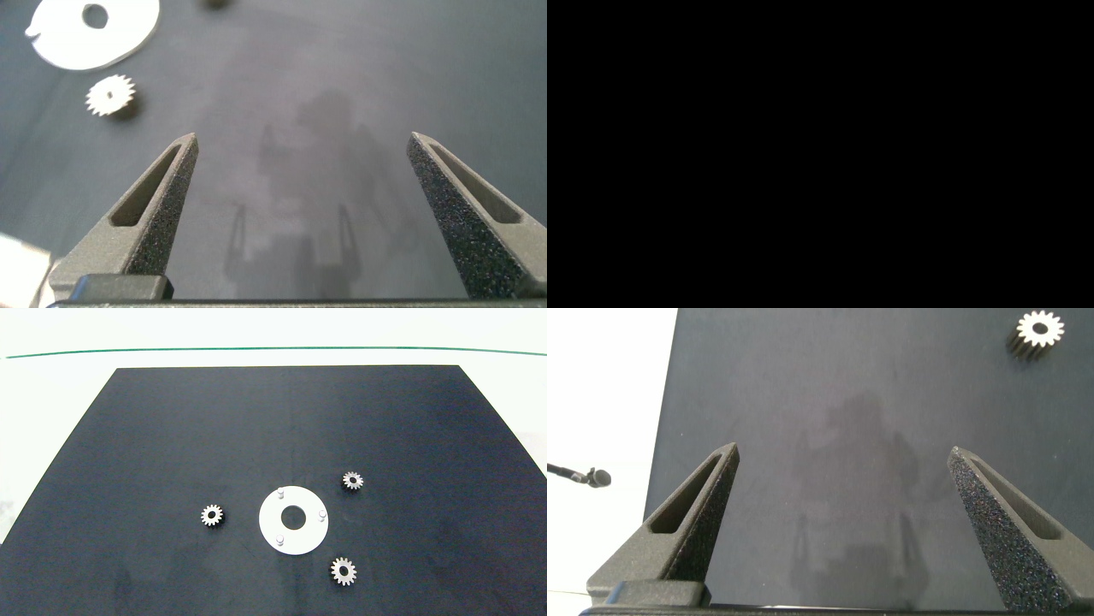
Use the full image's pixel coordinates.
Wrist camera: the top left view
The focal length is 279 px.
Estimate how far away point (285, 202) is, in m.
0.281
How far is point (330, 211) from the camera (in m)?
0.278
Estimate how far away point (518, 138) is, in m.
0.290
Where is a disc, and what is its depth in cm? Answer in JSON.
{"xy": [128, 39], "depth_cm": 32.8}
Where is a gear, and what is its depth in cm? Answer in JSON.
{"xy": [112, 94], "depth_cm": 29.5}
